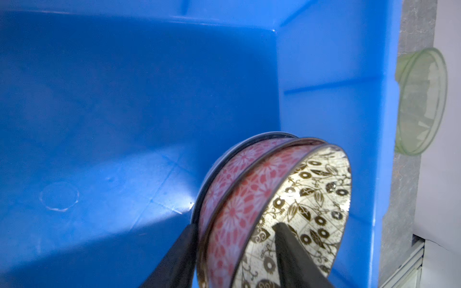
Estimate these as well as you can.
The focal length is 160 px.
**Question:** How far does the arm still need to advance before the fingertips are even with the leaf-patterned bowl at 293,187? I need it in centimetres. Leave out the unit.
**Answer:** 4.9

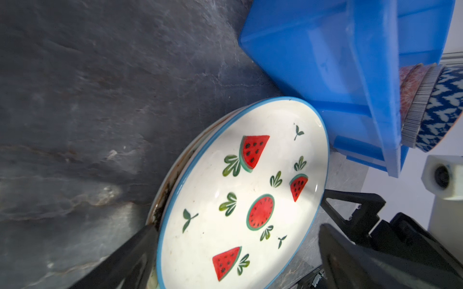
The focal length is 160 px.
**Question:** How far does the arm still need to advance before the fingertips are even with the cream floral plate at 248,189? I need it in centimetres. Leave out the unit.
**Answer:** 5.6

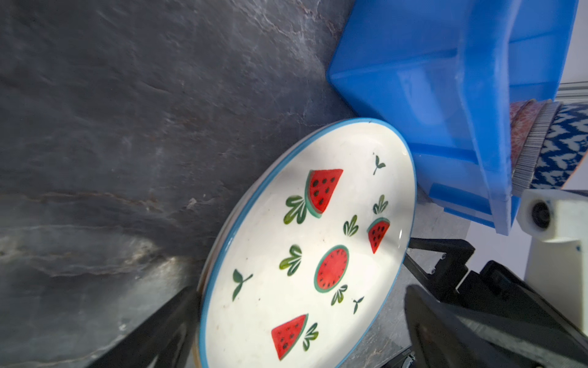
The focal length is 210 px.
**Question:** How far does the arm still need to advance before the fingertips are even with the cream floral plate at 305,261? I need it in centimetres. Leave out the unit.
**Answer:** 4.7

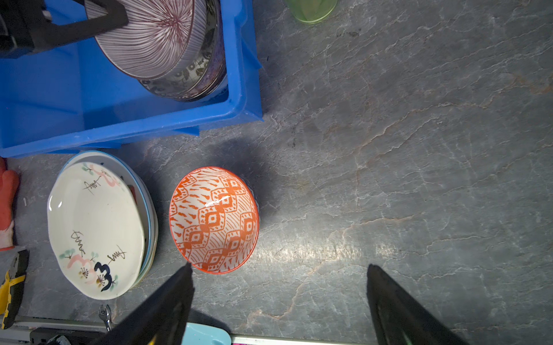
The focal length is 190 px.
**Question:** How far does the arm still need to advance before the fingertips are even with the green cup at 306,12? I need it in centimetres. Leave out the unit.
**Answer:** 21.1

